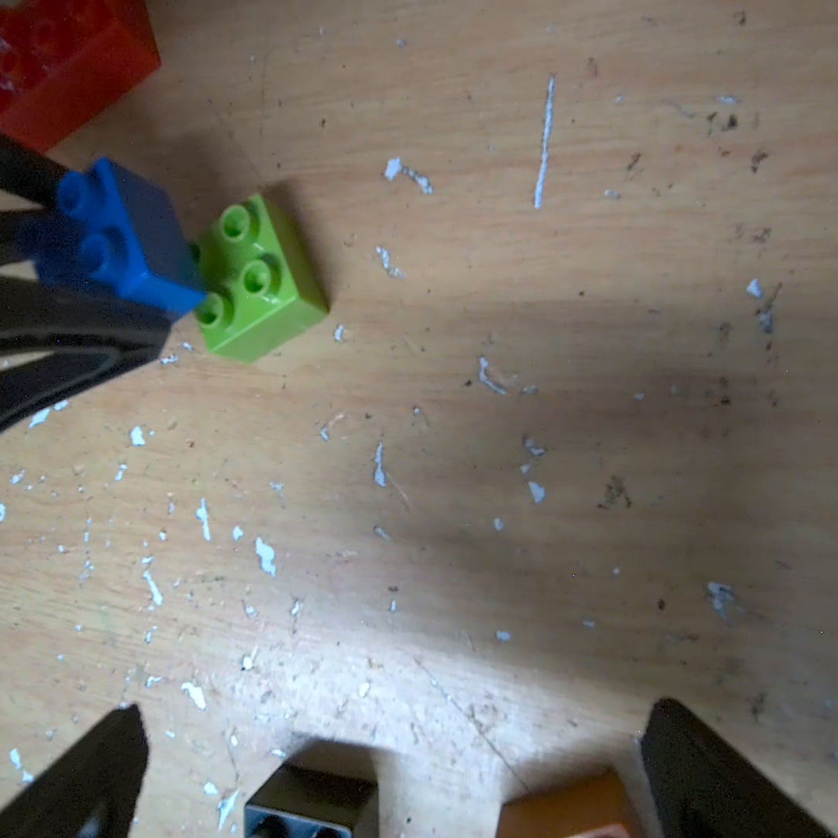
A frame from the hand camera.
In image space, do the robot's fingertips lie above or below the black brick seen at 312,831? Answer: Above.
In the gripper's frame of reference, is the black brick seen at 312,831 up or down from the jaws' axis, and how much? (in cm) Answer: Down 5.5 centimeters.
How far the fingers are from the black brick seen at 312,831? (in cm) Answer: 5.9 centimeters.
